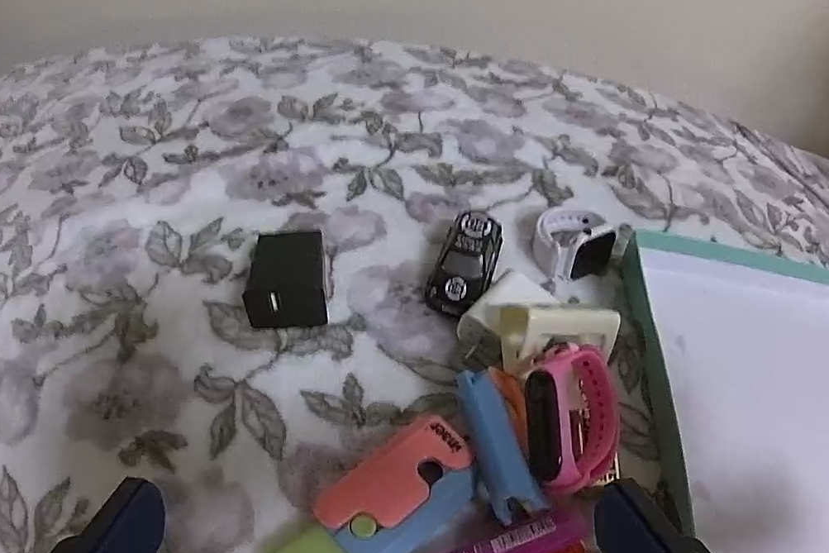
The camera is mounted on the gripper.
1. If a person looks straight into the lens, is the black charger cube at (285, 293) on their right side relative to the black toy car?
yes
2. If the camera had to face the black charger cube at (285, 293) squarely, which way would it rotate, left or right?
left
